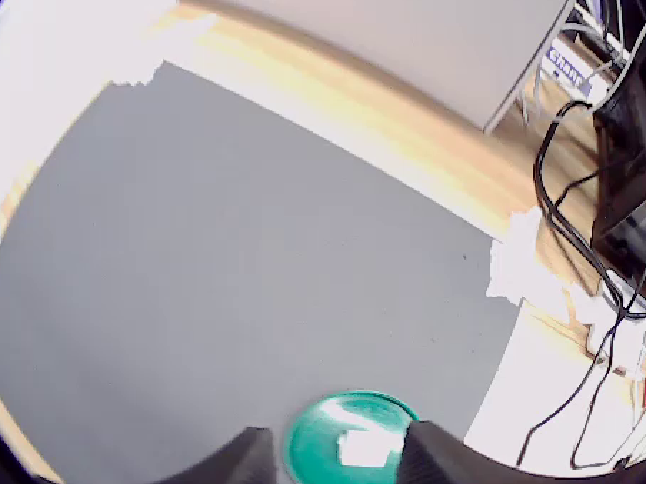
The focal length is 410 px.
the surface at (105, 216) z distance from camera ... 24.7cm
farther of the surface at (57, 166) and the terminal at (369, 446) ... the surface at (57, 166)
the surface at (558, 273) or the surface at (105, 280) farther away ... the surface at (558, 273)
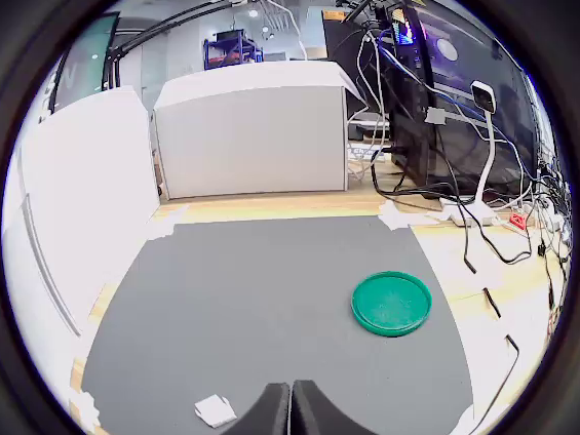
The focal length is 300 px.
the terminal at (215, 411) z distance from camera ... 15.9cm
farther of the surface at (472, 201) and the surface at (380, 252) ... the surface at (472, 201)
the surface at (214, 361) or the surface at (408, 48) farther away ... the surface at (408, 48)
